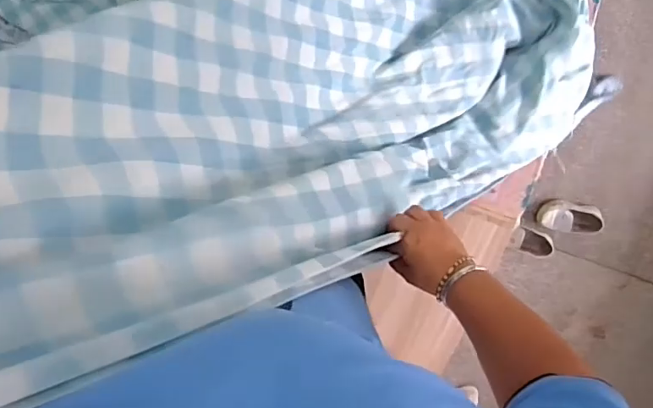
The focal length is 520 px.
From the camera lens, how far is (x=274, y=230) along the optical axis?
44.7cm

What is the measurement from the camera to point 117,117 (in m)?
0.441

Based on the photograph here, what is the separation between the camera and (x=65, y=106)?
1.275 ft

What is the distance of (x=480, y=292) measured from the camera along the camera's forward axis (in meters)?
0.505

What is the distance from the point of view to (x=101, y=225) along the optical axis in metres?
0.359

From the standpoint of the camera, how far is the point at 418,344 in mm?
1415

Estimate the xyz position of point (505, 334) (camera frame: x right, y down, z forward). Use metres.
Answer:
(0.175, 0.122, 0.468)

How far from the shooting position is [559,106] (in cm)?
113.4

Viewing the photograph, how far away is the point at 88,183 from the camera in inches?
14.47

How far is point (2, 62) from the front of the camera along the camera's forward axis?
335 mm

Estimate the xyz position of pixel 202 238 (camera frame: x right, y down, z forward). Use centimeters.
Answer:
(-9.1, 2.5, 37.5)

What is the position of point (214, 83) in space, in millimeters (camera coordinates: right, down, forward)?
(-126, -138, 574)

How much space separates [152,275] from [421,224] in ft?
1.192

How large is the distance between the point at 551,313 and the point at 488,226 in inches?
23.71
